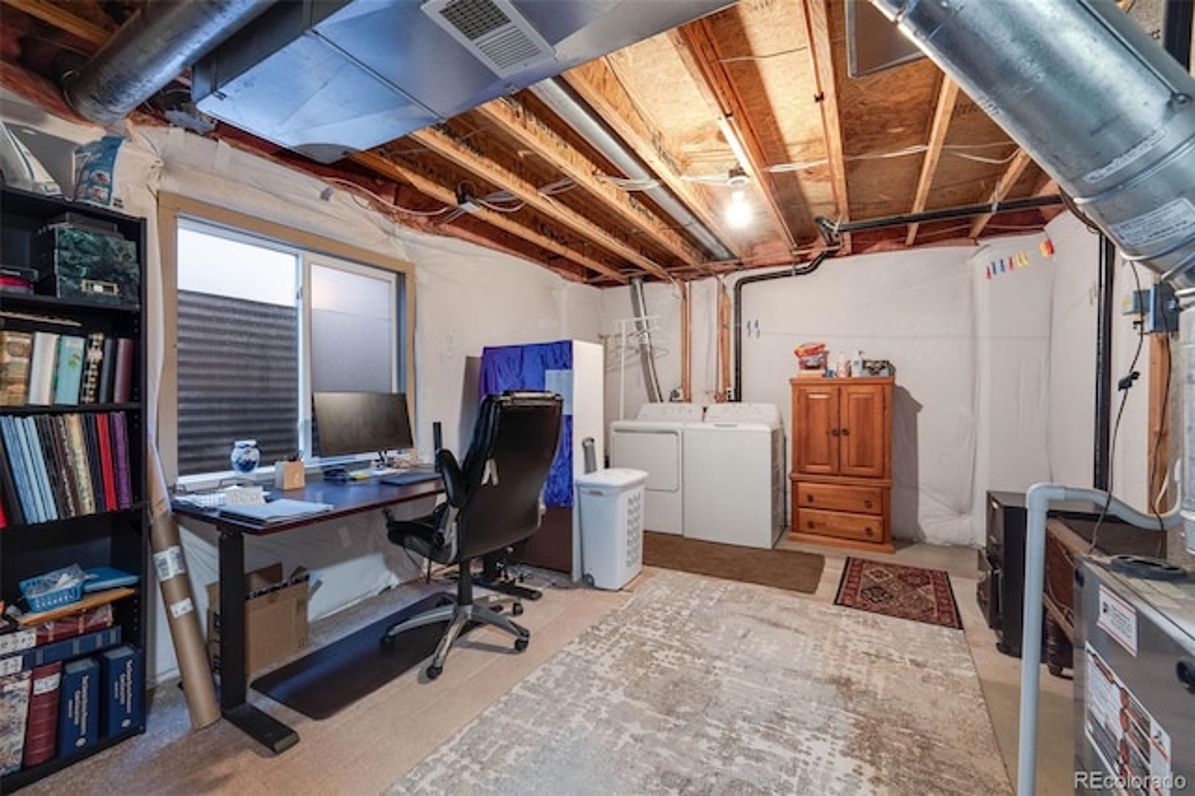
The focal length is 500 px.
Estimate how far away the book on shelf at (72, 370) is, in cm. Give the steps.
Edges: (73, 336), (67, 405)
True size ≈ 23.6 cm
Size in pixels = √((73 − 67)² + (405 − 336)²) = 69 px
Depth = focal length × true size / size in pixels = 500 × 23.6 / 69 = 171.0 cm
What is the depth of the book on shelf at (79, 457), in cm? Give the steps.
Edges: (71, 414), (87, 514)
True size ≈ 34.7 cm
Size in pixels = √((87 − 71)² + (514 − 414)²) = 101 px
Depth = focal length × true size / size in pixels = 500 × 34.7 / 101 = 171.8 cm
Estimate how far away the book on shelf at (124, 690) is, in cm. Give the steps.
Edges: (121, 645), (123, 733)
True size ≈ 30.7 cm
Size in pixels = √((123 − 121)² + (733 − 645)²) = 88 px
Depth = focal length × true size / size in pixels = 500 × 30.7 / 88 = 174.4 cm
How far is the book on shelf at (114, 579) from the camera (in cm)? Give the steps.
Edges: (83, 582), (139, 577)
True size ≈ 20.5 cm
Size in pixels = √((139 − 83)² + (582 − 577)²) = 56 px
Depth = focal length × true size / size in pixels = 500 × 20.5 / 56 = 183.0 cm
